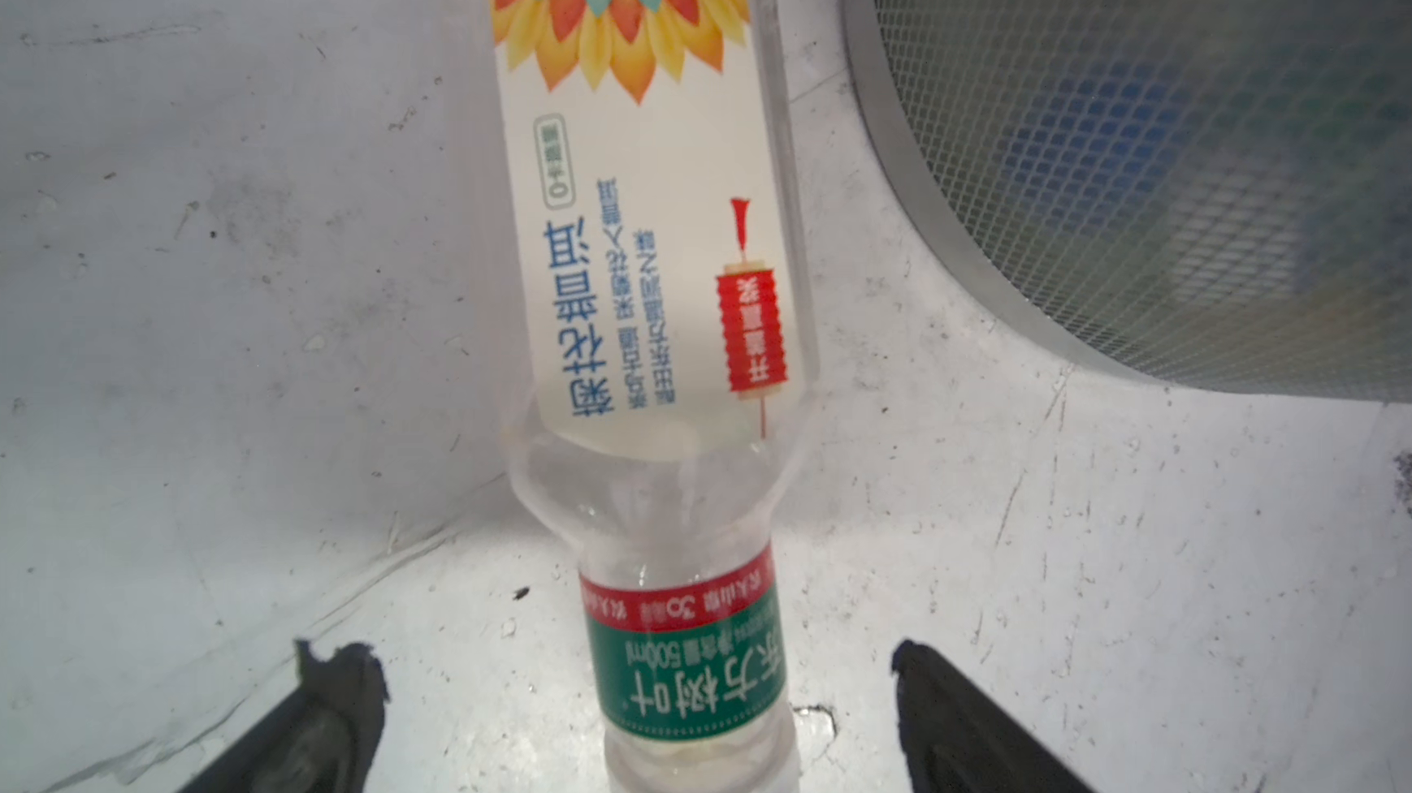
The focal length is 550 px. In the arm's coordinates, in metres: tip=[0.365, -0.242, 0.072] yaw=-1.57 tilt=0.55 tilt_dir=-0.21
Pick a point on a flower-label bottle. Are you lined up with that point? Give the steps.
Flower-label bottle: pixel (637, 243)
Spot straight below the gripper: (644, 666)
Error right in the image ≈ -0.003 m
Error up in the image ≈ 0.066 m
Image right, in the arm's axes = (cos(yaw), sin(yaw)) = (cos(-1.57), sin(-1.57)) = (0.001, -1.000)
Image up, in the arm's axes = (-sin(yaw), cos(yaw)) = (1.000, 0.001)
Move = error right × image right + error up × image up = -0.003 × (0.001, -1.000) + 0.066 × (1.000, 0.001) = (0.066, 0.003) m
New position = tip + move = (0.365, -0.242) + (0.066, 0.003) = (0.431, -0.239) m
Length of the move = √(0.066² + 0.003²) = 0.066 m
Lined up (within 0.02 m)? 0.066 ≥ 0.02, so no
